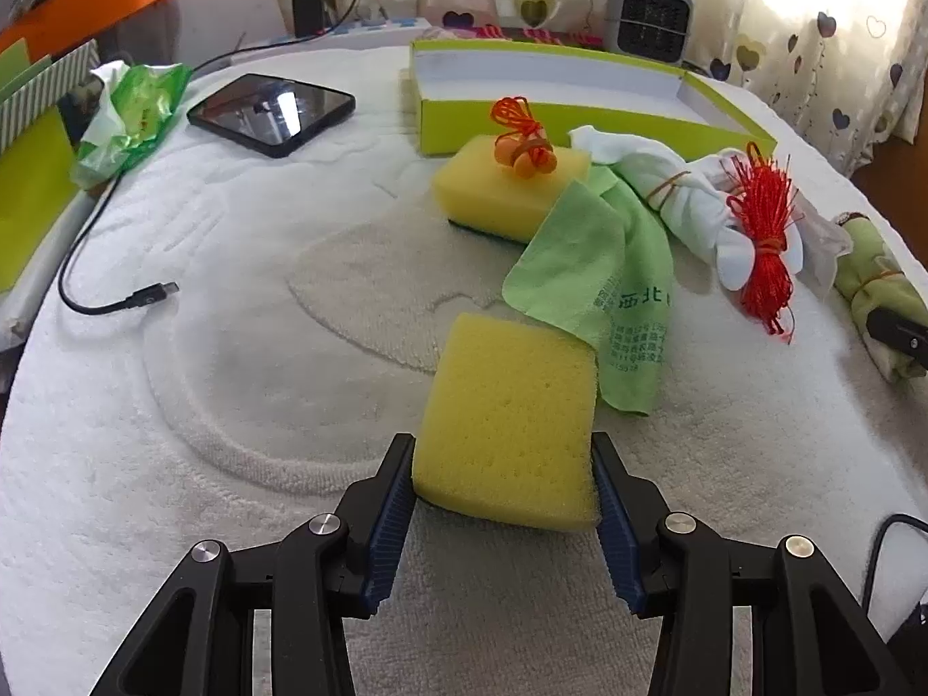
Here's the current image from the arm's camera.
If this camera image were flipped horizontally twice, which side of the black phone would the yellow sponge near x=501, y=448 be on: left or right? -> right
To put the black phone at the image centre by turning the camera, should the camera turn left or right? -> left
